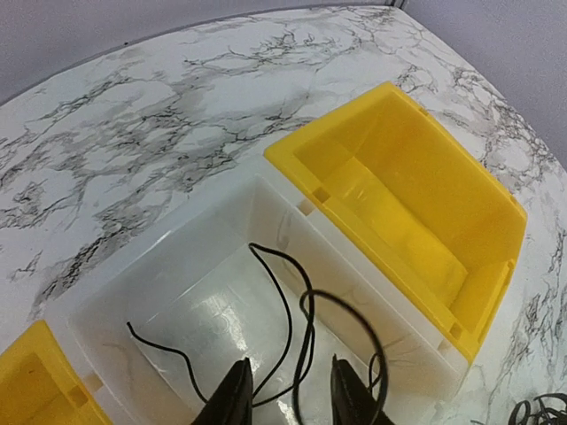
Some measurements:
viewer distance to the translucent white bin @ x=159, y=274: 13 cm
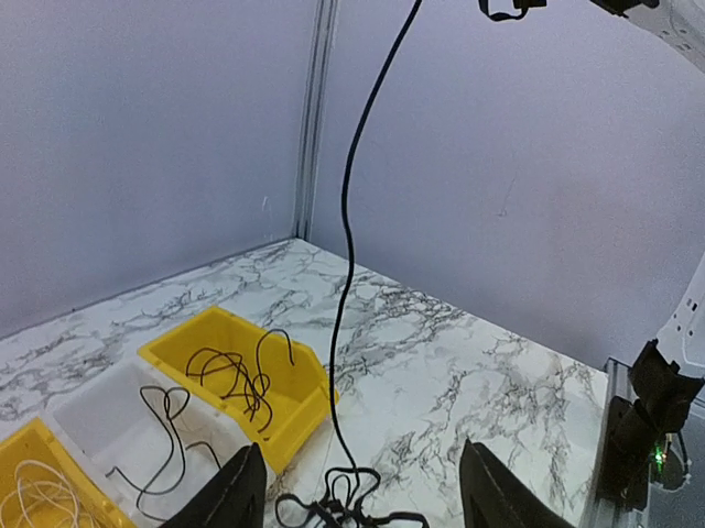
viewer distance to the yellow bin @ x=289, y=424: 32 cm
